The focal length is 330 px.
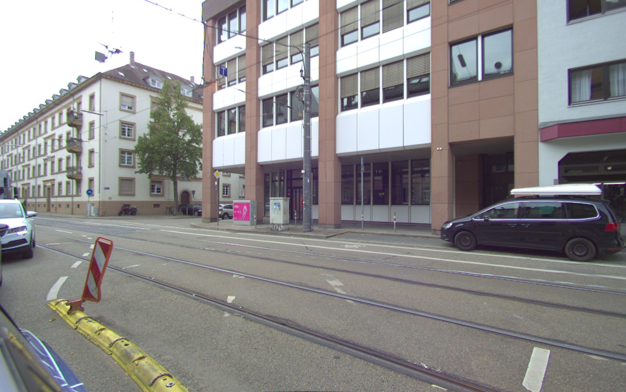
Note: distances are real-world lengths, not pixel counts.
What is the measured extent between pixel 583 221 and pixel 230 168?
61.9 feet

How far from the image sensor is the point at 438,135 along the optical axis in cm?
1359

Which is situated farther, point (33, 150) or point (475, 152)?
point (33, 150)

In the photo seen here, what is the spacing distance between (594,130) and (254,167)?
53.2 feet

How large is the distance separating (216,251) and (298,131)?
10192 mm

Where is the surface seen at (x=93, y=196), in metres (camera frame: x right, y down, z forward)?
(-24.34, 0.12, 36.82)

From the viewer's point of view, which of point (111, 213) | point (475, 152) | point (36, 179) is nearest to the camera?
point (475, 152)

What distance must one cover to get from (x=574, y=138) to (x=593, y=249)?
13.5ft

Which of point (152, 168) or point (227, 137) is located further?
point (152, 168)

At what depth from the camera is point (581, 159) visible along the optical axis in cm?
1376

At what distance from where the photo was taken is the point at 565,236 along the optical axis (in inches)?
351

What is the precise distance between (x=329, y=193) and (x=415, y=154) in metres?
4.71

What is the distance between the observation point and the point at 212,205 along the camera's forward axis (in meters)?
23.7

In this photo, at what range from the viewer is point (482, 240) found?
1031cm

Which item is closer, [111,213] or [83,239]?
[83,239]

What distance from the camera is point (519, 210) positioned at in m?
9.60

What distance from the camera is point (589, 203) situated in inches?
346

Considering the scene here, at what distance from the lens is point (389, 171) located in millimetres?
21767

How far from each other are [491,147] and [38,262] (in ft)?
53.5

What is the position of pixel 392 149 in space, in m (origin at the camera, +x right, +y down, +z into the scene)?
(3.90, -2.05, 15.04)

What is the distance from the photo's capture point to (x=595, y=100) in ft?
34.9

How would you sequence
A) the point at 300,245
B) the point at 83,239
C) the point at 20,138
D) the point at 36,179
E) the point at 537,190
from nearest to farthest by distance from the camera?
the point at 537,190
the point at 300,245
the point at 83,239
the point at 36,179
the point at 20,138

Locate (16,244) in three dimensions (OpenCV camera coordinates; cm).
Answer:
(-736, 120, 820)
